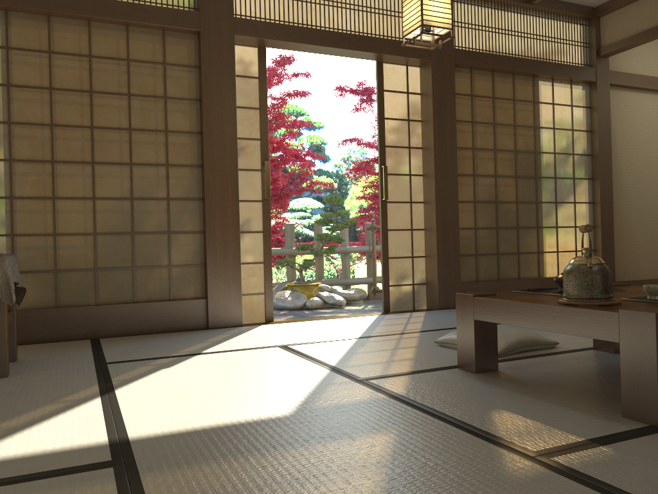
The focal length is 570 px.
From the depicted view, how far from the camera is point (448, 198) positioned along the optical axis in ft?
16.8

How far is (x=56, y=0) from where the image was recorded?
12.6 feet

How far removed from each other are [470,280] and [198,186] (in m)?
2.65

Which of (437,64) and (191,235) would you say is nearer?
(191,235)

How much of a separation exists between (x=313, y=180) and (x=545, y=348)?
8.70 m

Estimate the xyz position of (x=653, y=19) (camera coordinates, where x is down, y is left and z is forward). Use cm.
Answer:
(-215, -307, 540)

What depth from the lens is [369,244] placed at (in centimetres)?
754

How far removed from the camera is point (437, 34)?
3.36 meters

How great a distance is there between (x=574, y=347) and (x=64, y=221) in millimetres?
3347

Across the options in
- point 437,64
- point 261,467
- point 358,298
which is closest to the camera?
point 261,467

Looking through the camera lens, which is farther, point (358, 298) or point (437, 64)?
point (358, 298)

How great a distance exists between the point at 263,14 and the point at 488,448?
393cm

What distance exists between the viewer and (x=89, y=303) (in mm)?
3996

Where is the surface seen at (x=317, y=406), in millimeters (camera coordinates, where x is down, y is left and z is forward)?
(581, 43, 2080)

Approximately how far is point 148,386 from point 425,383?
3.87 feet

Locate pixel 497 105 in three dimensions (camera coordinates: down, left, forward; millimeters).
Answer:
(-1365, -1619, 5489)

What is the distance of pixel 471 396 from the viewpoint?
215 cm

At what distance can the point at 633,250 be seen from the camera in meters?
6.21

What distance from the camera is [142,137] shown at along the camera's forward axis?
4.15 meters

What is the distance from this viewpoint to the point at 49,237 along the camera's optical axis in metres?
3.90

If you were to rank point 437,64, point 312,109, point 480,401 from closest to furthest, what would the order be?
point 480,401, point 437,64, point 312,109

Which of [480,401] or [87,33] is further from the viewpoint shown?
[87,33]

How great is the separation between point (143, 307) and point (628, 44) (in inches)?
202
